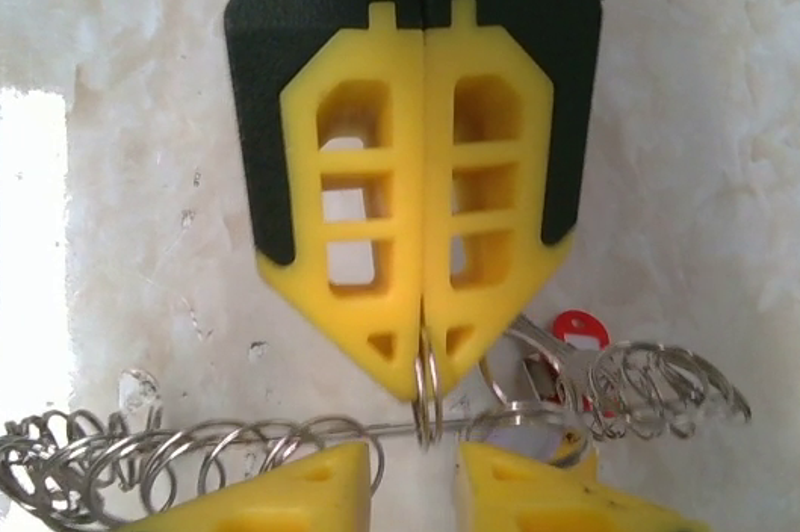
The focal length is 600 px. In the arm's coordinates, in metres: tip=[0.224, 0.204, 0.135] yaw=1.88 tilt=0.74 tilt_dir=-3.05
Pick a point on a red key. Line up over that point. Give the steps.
Red key: pixel (581, 328)
Spot straight below the gripper: (345, 440)
Gap right in the picture ≈ 0.089 m
Gap up in the picture ≈ 0.040 m
Picture right, in the arm's axes = (cos(yaw), sin(yaw)) = (cos(1.88), sin(1.88)) = (-0.304, 0.953)
Picture up, in the arm's axes = (-sin(yaw), cos(yaw)) = (-0.953, -0.304)
Move = gap right × picture right + gap up × picture up = 0.089 × (-0.304, 0.953) + 0.040 × (-0.953, -0.304) = (-0.065, 0.073) m
Goal = tip + move = (0.224, 0.204) + (-0.065, 0.073) = (0.159, 0.277) m
Length of the move = √((-0.065)² + 0.073²) = 0.098 m
Already lined up (within 0.02 m)? 0.098 ≥ 0.02, so no
